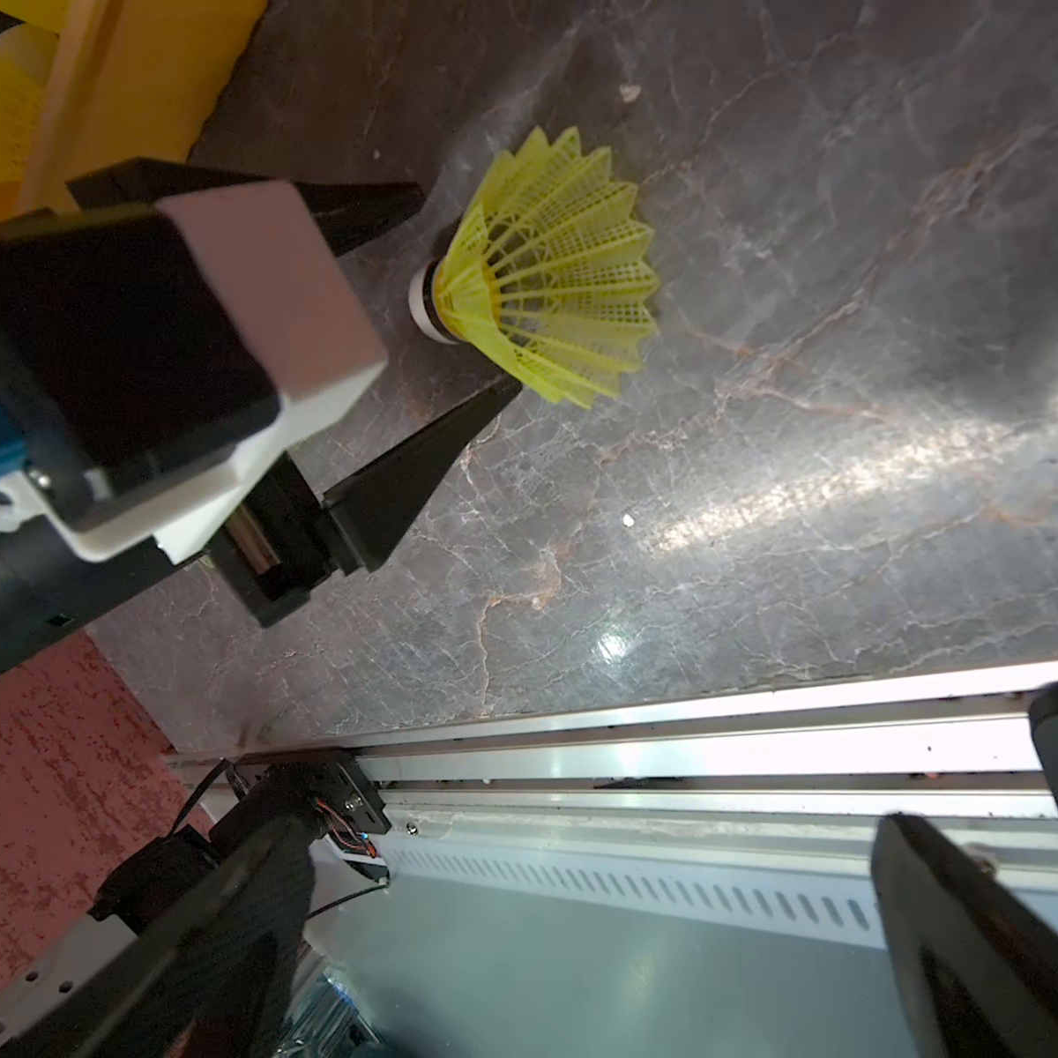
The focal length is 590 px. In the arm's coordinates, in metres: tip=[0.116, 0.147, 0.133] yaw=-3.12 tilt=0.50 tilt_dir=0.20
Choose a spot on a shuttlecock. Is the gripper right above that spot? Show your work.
Shuttlecock: at (539, 284)
Where the gripper would land: (783, 493)
Gap right in the image ≈ -0.085 m
Gap up in the image ≈ 0.053 m
Image right, in the arm's axes = (cos(yaw), sin(yaw)) = (cos(-3.12), sin(-3.12)) = (-1.000, -0.022)
Image up, in the arm's axes = (-sin(yaw), cos(yaw)) = (0.022, -1.000)
Move = gap right × image right + gap up × image up = -0.085 × (-1.000, -0.022) + 0.053 × (0.022, -1.000) = (0.086, -0.051) m
Goal = tip + move = (0.116, 0.147) + (0.086, -0.051) = (0.202, 0.096) m
Distance to move = √(0.086² + (-0.051)²) = 0.100 m
Lined up (within 0.02 m)? 0.100 ≥ 0.02, so no
